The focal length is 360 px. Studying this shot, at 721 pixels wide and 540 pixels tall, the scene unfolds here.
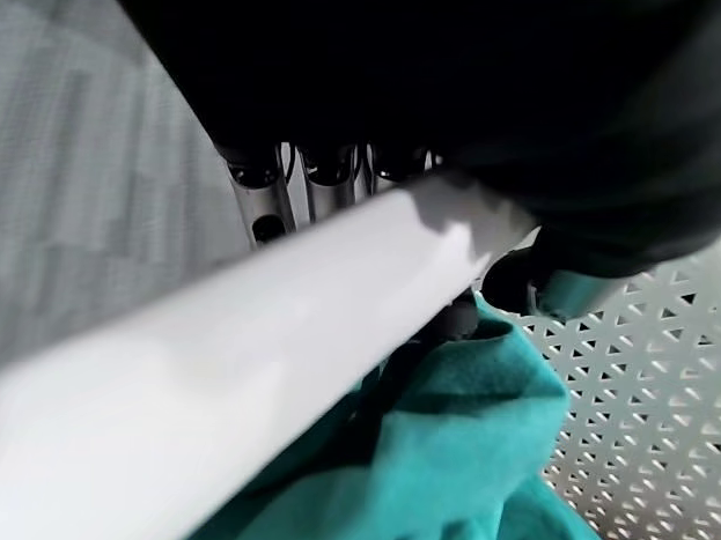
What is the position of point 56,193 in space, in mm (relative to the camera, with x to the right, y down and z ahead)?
(-504, -126, 624)

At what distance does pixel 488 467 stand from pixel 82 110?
2.945ft

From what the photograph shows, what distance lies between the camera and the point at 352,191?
110 mm

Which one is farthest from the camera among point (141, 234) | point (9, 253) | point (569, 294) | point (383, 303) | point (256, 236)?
point (141, 234)

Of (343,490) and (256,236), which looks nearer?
(343,490)

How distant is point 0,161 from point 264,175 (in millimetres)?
741

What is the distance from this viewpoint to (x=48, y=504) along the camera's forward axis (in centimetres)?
4.0

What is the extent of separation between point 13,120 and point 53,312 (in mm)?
337

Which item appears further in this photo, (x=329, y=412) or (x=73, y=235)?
(x=73, y=235)

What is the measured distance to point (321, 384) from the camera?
0.192 ft

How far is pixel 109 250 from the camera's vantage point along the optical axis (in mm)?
643

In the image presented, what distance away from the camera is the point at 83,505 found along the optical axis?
0.042 meters

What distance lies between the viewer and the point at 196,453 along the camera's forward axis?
1.89 inches

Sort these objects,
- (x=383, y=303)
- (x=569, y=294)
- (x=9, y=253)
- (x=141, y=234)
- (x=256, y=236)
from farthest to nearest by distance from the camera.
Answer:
(x=141, y=234), (x=9, y=253), (x=256, y=236), (x=569, y=294), (x=383, y=303)

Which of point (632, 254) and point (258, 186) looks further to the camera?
point (258, 186)

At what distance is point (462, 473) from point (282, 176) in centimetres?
9.3

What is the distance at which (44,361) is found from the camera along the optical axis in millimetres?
44

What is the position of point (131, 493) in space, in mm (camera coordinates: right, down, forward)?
(-28, 28, 44)

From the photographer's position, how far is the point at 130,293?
0.639 m

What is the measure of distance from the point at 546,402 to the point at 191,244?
768 millimetres

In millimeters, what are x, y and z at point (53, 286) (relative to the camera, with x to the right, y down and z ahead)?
(-472, 26, 572)

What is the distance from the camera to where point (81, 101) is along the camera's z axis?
0.713 m
